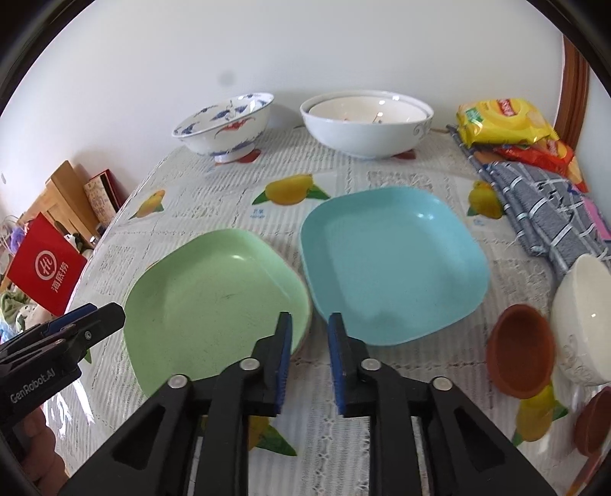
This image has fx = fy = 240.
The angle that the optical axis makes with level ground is 50 deg.
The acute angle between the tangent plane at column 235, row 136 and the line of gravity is 23 deg.
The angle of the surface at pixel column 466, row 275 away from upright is 45 deg.
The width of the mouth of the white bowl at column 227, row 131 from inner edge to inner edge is 16.5 centimetres.
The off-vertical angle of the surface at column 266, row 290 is 80 deg.
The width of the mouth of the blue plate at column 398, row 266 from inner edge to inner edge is 14.1 centimetres.
